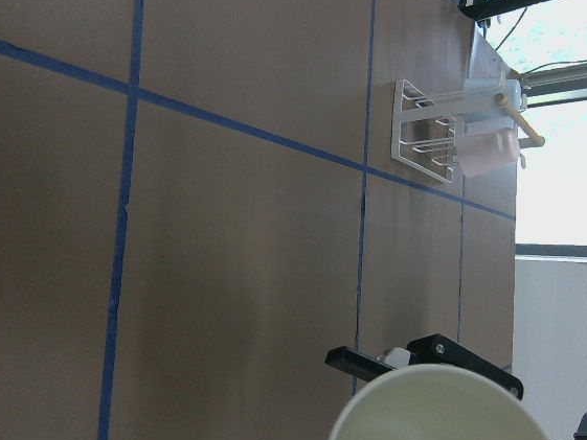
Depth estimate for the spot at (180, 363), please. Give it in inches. ~18 inches
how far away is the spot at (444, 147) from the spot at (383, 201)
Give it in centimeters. ~26 centimeters
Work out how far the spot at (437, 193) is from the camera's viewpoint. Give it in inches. ~37 inches
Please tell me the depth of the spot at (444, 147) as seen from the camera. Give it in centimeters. ~95 centimeters
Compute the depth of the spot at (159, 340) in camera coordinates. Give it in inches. ~18 inches
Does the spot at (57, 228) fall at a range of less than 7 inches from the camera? no
